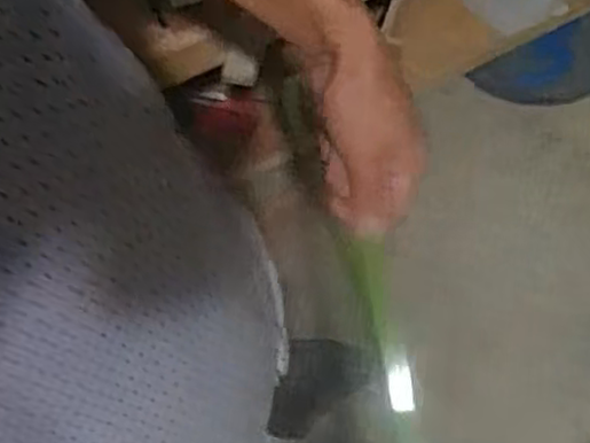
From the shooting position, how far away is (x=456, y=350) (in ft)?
4.885

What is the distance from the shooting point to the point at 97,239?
0.296m

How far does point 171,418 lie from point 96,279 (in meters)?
0.085

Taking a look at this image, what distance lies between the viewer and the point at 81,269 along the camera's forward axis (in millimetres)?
292

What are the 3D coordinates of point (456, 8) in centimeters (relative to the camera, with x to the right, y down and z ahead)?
(29.1, -37.9, 143.3)

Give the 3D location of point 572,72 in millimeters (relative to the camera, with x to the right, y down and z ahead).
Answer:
(525, -281, 1483)

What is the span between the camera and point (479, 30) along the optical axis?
1.454m

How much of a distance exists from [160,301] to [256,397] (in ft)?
0.331

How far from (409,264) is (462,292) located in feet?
0.372

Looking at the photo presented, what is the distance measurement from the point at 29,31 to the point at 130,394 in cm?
13.9

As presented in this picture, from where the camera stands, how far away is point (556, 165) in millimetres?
1507

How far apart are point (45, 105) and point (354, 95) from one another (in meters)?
0.257

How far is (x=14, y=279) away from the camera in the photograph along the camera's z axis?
26.7 centimetres

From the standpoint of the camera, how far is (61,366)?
0.292 m

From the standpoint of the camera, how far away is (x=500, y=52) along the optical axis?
1.465 m

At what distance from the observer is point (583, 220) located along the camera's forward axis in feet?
4.894

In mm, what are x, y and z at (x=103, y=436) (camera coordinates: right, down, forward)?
(-71, 82, 322)
